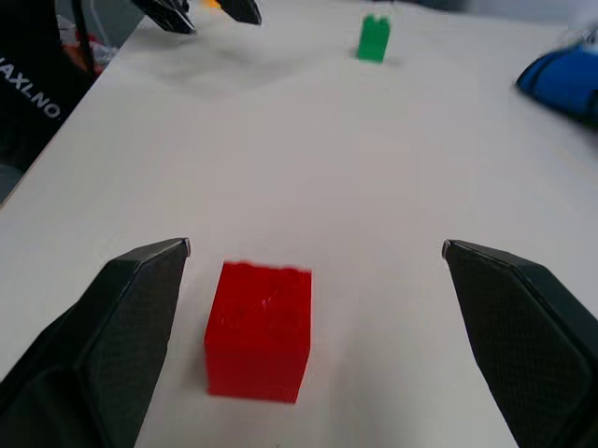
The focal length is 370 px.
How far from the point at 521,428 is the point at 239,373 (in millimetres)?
83

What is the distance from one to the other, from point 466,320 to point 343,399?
0.239 feet

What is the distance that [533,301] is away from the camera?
0.215 ft

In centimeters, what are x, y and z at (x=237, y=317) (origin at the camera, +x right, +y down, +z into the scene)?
(-1.8, 3.1, 11.9)

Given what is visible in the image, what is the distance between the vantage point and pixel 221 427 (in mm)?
130

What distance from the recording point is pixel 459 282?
3.64 inches

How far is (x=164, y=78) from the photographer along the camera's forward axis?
332mm

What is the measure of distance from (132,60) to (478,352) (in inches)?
15.47

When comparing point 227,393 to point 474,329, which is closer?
point 474,329

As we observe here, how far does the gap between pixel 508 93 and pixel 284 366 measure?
1.453 feet

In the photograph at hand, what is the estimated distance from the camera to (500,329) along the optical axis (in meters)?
0.07

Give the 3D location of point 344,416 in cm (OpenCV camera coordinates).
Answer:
(1.9, 7.2, 13.7)

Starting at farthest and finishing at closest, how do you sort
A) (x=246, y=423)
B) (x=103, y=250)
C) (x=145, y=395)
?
(x=103, y=250)
(x=246, y=423)
(x=145, y=395)

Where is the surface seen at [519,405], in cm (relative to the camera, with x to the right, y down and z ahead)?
(4.2, 3.4, 6.8)

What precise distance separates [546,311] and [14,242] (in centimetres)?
21.7

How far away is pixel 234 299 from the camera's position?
125mm

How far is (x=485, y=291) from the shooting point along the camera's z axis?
0.264 feet

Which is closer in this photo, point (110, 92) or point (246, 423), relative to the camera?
point (246, 423)

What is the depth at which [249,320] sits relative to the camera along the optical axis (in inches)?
4.69

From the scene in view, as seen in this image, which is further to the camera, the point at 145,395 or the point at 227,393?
the point at 227,393

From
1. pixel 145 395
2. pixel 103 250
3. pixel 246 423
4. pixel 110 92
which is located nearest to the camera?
pixel 145 395

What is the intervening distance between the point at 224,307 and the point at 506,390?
82 mm

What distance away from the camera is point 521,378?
2.65 inches
